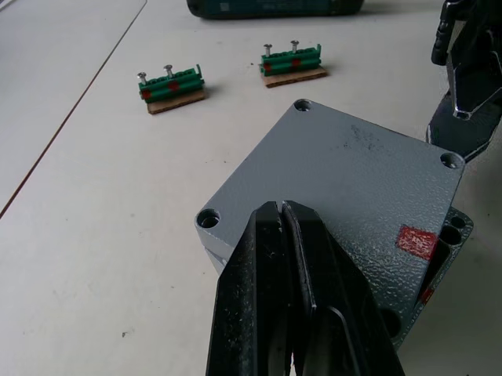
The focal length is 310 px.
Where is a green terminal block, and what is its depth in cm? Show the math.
Pixel: (295, 60)
Edges: (261, 61), (320, 52)
Apparent span = √((320 - 261)² + (61 - 52)²) = 60 px
Physical span ≈ 4.6 cm
Depth = focal length · physical span / apparent span = 310 · 4.6 / 60 = 23.8 cm
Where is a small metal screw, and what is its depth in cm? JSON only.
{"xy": [142, 76], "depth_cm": 21.5}
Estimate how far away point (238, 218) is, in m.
0.11
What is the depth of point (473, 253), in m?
0.15
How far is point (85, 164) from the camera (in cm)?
20.3
